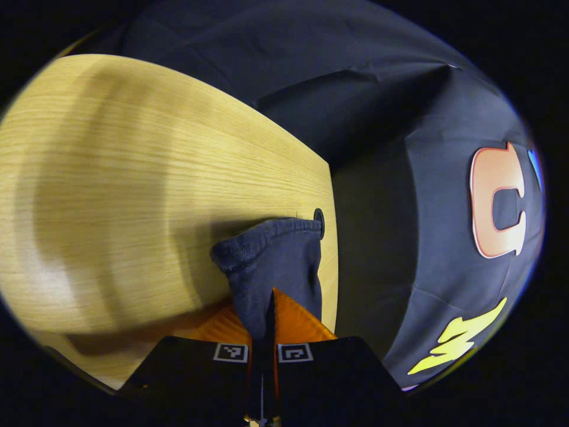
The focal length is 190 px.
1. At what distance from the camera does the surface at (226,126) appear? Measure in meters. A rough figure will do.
The distance from the camera to the surface at (226,126) is 0.17 m.
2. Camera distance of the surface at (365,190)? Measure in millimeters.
In this image, the depth of the surface at (365,190) is roughly 389 mm.
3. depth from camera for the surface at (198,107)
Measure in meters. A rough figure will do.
From the viewpoint of this photo, the surface at (198,107) is 0.14 m away.
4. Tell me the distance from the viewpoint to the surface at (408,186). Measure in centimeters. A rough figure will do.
Relative to the camera, the surface at (408,186) sits at a depth of 33 cm.
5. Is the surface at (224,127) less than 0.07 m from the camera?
No
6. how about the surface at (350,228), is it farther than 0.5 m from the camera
No
